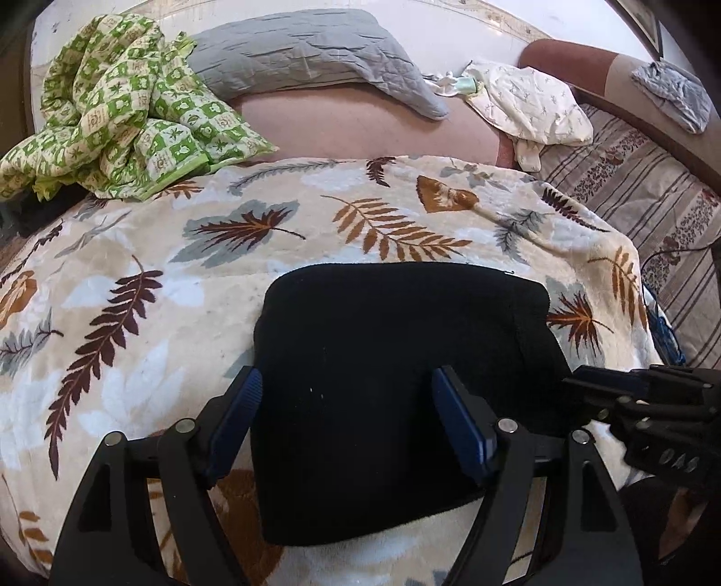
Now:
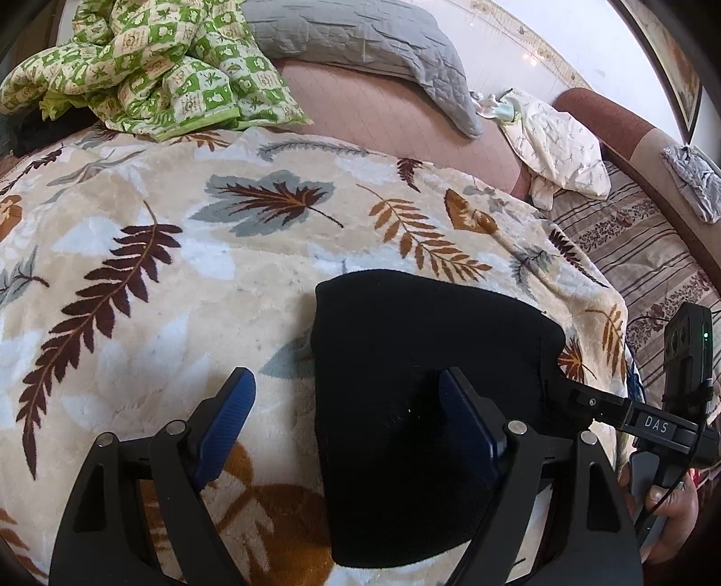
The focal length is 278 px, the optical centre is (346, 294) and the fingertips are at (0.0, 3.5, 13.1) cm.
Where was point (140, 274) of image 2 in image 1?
[132, 314]
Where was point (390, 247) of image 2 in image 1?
[352, 246]
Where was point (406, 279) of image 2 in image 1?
[342, 269]
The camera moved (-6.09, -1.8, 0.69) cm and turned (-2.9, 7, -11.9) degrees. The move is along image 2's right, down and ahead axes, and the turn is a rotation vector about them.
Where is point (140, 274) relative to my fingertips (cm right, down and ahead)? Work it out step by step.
Match in image 1: (132, 314)
Lens distortion: too large to triangulate
Depth by eye ~ 15.9 cm
Right of the camera ~ -14.7 cm
Down from the camera ~ -1.4 cm
From the fingertips = (right, down, depth) - fingertips = (-14.7, -1.4, 15.9) - (0.0, 3.5, 13.1) = (-14.7, -4.9, 2.8) cm
If I closed now, would that point be between the fingertips? no
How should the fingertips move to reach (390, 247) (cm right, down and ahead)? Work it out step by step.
Match in image 1: (352, 246)
Lens distortion: small
With the camera's turn undone = (352, 246) rotated by (2.9, -7, 11.9) degrees = (329, 230)
Disparity in x = 329 - 390 = -61 px
Pixels from centre = 329 - 346 = -17 px
Depth = (focal length * move right - pixels from centre * move ahead) / disparity = (278 * (-6.09) - (-17) * 0.69) / (-61) = (-1693.02 - (-11.73)) / (-61) = -1681.29 / (-61) = 27.6 cm
Right of the camera = (x - centre x) * depth / focal length = (390 - 346) * 27.6 / 278 = 4.4 cm
Down from the camera = (y - centre y) * depth / focal length = (247 - 294) * 27.6 / 278 = -4.7 cm
From the fingertips = (right, down, depth) - fingertips = (4.4, -4.7, 27.6) - (0.0, 3.5, 13.1) = (4.4, -8.2, 14.5) cm
If I closed now, would that point be between the fingertips? no
